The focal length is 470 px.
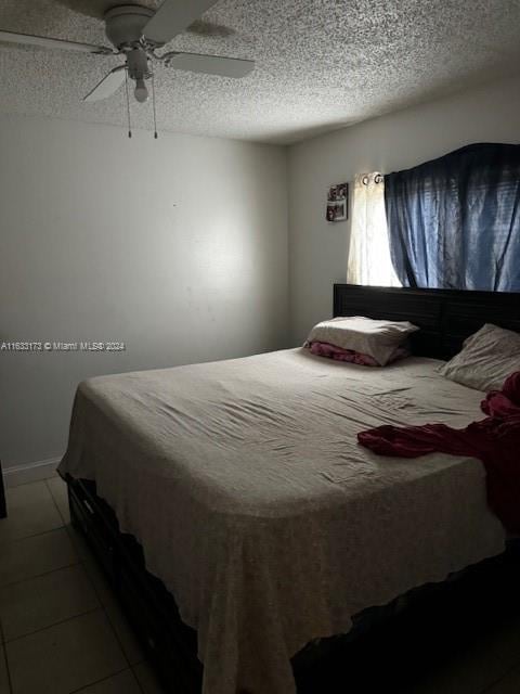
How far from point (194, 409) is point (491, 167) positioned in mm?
2151

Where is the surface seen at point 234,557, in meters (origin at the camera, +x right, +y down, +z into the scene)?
(-0.07, 0.54, 1.21)

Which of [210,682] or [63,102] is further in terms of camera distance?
[63,102]

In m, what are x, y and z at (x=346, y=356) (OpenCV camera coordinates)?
(0.58, 0.06, 3.15)

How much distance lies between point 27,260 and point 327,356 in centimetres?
217

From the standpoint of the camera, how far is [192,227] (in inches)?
150

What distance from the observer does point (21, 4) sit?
1.75 meters

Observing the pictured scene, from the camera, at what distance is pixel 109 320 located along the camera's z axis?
356 centimetres

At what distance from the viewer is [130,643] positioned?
1.89m

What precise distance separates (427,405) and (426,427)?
1.30 feet

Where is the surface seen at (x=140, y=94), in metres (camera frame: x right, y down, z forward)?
(-0.48, -1.01, 1.88)

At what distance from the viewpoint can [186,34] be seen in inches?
79.8

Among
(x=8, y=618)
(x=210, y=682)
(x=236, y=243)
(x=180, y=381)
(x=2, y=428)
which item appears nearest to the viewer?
(x=210, y=682)

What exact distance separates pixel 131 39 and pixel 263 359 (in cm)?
200

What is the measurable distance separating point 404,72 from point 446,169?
67 centimetres

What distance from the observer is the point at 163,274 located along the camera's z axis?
3734mm

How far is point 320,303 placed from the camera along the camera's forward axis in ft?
13.6

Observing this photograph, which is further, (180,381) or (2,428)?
(2,428)

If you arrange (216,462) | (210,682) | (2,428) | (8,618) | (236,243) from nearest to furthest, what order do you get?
1. (210,682)
2. (216,462)
3. (8,618)
4. (2,428)
5. (236,243)

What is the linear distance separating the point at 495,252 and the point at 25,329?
3.08 meters

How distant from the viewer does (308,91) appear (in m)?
2.78

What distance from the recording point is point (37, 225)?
3217mm

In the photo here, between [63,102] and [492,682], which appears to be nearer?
[492,682]
